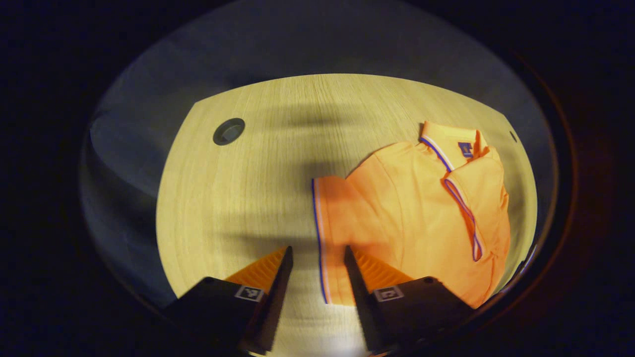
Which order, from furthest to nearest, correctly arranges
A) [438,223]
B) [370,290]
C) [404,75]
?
[404,75], [438,223], [370,290]

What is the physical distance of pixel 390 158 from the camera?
16.6 cm

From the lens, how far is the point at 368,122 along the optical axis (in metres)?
0.190

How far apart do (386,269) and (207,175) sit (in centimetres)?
24.4

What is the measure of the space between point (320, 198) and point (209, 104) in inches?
13.20

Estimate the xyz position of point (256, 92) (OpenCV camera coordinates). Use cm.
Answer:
(-11.8, -19.6, 23.9)

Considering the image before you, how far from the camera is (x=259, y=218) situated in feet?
0.529

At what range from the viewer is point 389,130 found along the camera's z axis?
0.602ft

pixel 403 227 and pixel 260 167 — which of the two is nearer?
pixel 403 227

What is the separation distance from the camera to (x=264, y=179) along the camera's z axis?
176mm

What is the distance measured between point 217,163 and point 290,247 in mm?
165

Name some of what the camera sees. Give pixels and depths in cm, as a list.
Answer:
- wooden table [248,188]: 17.5 cm
- orange polo shirt [412,208]: 14.6 cm

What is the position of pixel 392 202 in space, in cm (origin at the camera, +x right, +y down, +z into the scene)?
(7.6, 2.2, 15.0)

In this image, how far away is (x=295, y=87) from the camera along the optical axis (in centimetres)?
23.2

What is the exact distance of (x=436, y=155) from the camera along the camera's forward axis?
0.160 meters

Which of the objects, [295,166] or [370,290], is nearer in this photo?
[370,290]

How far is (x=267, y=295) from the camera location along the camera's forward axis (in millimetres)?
61

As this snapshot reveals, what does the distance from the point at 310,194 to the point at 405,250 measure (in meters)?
0.122
